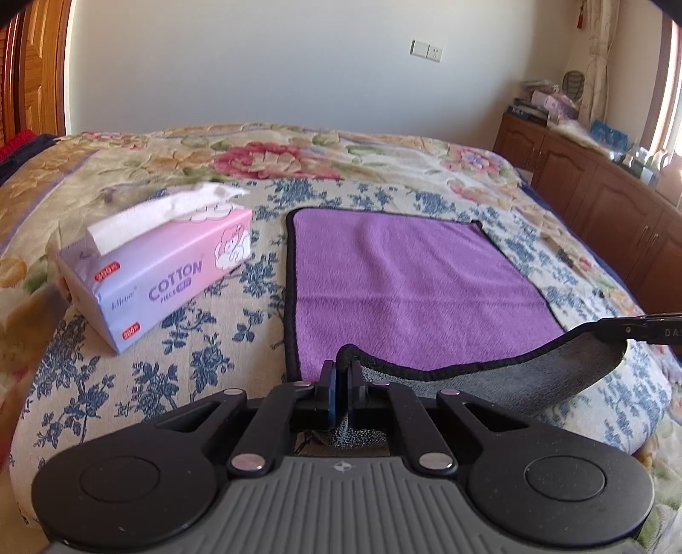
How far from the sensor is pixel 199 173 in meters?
0.51

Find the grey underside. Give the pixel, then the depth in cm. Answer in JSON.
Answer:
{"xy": [554, 375], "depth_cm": 20.6}

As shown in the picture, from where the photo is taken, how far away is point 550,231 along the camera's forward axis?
0.60 metres

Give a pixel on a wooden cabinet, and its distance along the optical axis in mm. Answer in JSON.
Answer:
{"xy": [597, 192], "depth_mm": 986}

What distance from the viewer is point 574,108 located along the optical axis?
3.833 feet

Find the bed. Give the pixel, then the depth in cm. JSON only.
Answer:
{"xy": [192, 354], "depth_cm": 19.9}

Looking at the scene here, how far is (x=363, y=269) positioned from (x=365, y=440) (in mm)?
188

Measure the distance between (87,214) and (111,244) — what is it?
1.092ft

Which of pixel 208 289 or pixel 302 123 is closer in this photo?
pixel 208 289

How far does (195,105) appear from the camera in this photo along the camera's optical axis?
1238 millimetres

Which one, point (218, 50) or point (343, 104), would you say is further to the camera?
point (343, 104)

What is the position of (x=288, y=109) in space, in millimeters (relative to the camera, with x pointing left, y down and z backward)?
(275, -925, -1367)

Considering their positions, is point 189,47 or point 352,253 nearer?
point 352,253

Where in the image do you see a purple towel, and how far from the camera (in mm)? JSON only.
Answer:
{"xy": [405, 281], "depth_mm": 300}

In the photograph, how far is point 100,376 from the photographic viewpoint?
0.539 feet

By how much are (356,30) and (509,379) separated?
5.364ft

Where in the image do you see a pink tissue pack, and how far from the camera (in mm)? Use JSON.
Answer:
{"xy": [162, 264], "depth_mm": 191}

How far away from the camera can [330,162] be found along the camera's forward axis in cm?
64.7

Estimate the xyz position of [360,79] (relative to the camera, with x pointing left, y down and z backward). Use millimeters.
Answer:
(-81, -1078, -1318)

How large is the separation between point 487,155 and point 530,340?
89.0cm

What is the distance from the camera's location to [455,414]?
80 mm

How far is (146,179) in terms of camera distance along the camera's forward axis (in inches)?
18.48
